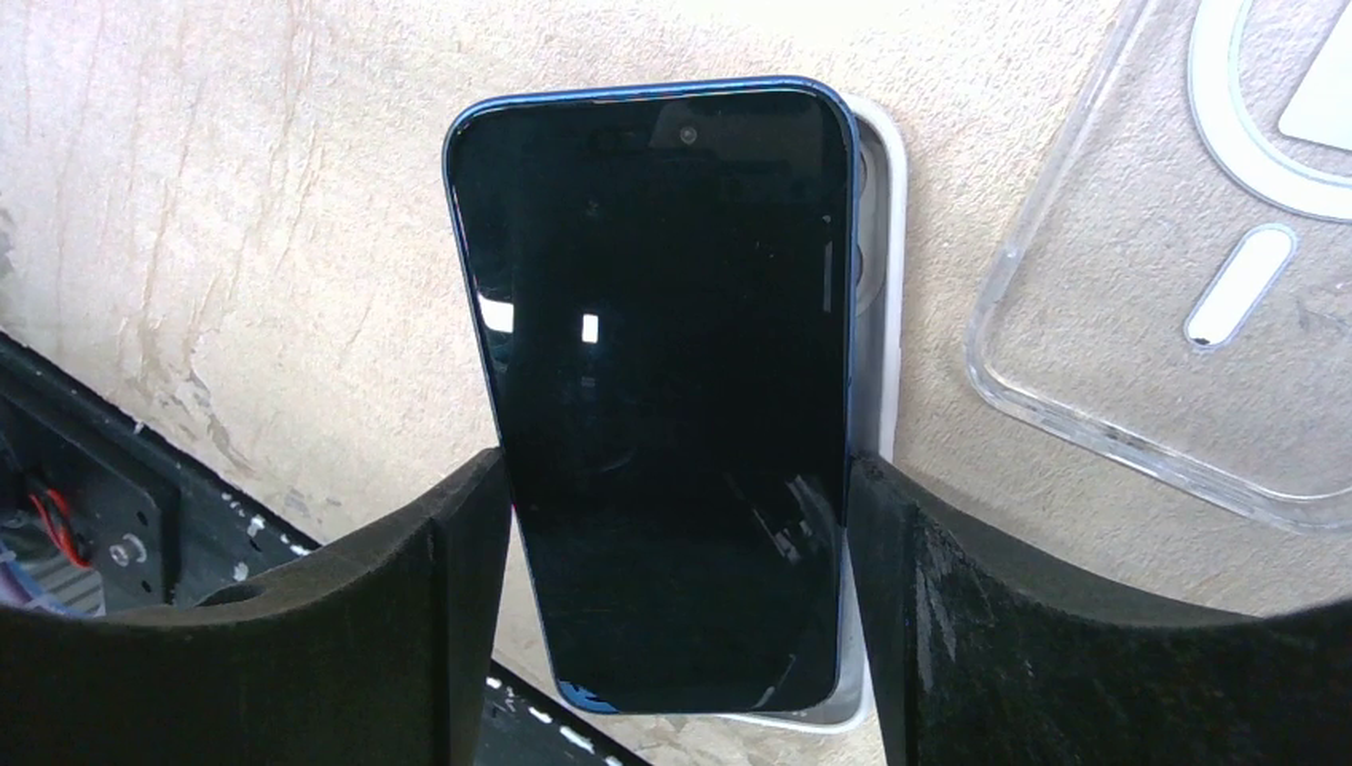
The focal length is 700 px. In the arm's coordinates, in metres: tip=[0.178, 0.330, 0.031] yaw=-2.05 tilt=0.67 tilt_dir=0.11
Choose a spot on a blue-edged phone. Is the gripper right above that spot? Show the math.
Blue-edged phone: pixel (672, 383)
Where the gripper would land: (681, 465)
Error right in the picture ≈ 0.002 m
Error up in the picture ≈ 0.022 m
Picture right, in the arm's axes = (cos(yaw), sin(yaw)) = (cos(-2.05), sin(-2.05)) = (-0.461, -0.887)
Picture up, in the arm's axes = (-sin(yaw), cos(yaw)) = (0.887, -0.461)
Move = error right · picture right + error up · picture up = 0.002 · (-0.461, -0.887) + 0.022 · (0.887, -0.461) = (0.019, -0.012) m
New position = tip + move = (0.178, 0.330) + (0.019, -0.012) = (0.197, 0.318) m
Distance to move = √(0.019² + (-0.012)²) = 0.022 m
Lined up (within 0.02 m)? 0.022 ≥ 0.02, so no
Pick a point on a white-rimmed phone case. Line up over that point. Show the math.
White-rimmed phone case: pixel (882, 288)
Where the gripper would land: (681, 465)
Error right in the picture ≈ 0.036 m
Error up in the picture ≈ 0.038 m
Picture right, in the arm's axes = (cos(yaw), sin(yaw)) = (cos(-2.05), sin(-2.05)) = (-0.461, -0.887)
Picture up, in the arm's axes = (-sin(yaw), cos(yaw)) = (0.887, -0.461)
Move = error right · picture right + error up · picture up = 0.036 · (-0.461, -0.887) + 0.038 · (0.887, -0.461) = (0.017, -0.049) m
New position = tip + move = (0.178, 0.330) + (0.017, -0.049) = (0.195, 0.281) m
Distance to move = √(0.017² + (-0.049)²) = 0.052 m
Lined up to begin with (within 0.02 m)? 0.052 ≥ 0.02, so no
